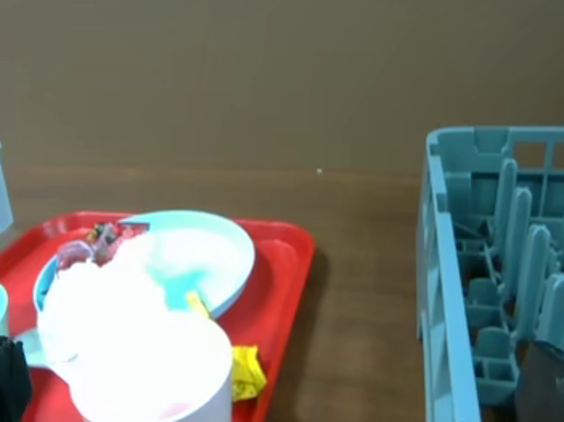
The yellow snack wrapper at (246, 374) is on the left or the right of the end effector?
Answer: left
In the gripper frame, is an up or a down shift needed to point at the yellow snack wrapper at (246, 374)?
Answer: down
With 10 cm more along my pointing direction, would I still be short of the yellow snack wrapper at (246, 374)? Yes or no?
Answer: yes
